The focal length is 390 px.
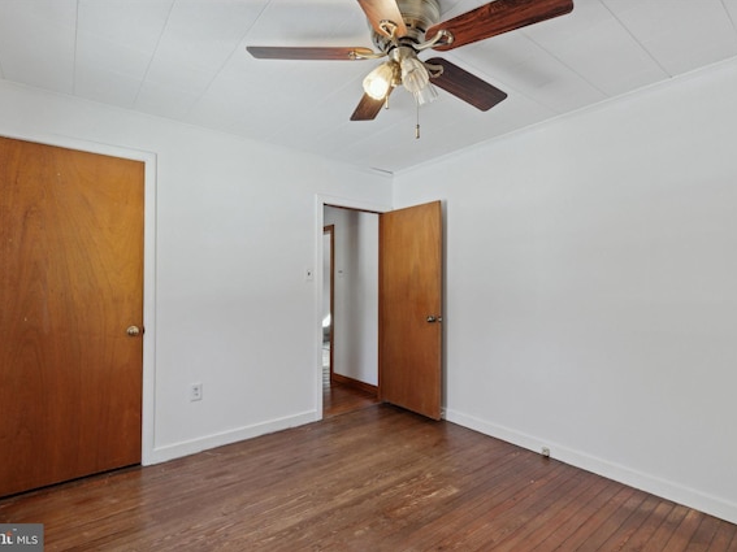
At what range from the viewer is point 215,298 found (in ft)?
9.61

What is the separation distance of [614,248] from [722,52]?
3.64 ft

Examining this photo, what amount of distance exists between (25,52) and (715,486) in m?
4.24

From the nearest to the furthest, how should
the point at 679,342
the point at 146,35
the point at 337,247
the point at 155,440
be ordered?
1. the point at 146,35
2. the point at 679,342
3. the point at 155,440
4. the point at 337,247

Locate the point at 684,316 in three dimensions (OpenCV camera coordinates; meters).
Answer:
(1.79, 0.23, 2.18)

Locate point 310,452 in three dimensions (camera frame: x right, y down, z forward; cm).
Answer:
(-43, 130, 284)

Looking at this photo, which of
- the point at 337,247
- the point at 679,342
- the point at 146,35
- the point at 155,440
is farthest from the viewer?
the point at 337,247

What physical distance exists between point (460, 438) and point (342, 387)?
183cm

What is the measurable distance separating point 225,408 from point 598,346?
8.87 ft

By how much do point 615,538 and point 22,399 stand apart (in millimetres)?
3307

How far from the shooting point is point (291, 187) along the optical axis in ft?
11.0

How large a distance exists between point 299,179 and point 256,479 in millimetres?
2347

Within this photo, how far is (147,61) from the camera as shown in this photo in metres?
2.02

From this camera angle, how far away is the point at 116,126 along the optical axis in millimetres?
2561

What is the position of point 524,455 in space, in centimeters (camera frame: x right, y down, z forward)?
(113, 130, 279)

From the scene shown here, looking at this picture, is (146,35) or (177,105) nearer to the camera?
(146,35)

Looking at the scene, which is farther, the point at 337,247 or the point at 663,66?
the point at 337,247

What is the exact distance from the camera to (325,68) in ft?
6.78

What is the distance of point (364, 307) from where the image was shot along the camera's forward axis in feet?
14.7

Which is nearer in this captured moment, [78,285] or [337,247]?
[78,285]

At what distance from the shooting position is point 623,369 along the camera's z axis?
241cm

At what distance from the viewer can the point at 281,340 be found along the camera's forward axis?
3.28 meters

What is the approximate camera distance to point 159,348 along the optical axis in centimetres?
269
